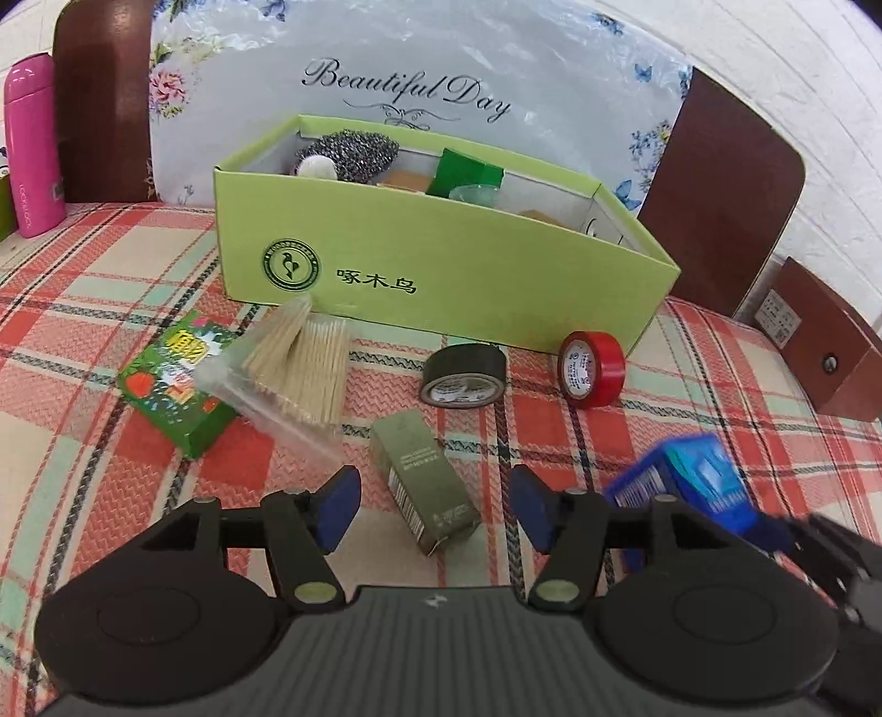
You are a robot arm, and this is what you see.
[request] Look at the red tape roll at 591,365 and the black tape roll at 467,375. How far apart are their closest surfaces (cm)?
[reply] 5.1cm.
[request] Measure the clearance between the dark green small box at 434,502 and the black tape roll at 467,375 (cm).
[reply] 2.7cm.
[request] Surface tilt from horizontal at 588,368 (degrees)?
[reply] 87°.
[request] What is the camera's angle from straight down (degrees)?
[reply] 46°.
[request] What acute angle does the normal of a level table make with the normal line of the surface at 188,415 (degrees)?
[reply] 2°.
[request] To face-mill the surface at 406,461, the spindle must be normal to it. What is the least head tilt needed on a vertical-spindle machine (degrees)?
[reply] 5°.
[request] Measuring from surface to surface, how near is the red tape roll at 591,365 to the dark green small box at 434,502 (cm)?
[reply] 10.3cm.
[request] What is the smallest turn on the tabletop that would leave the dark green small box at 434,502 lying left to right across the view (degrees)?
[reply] 62°.
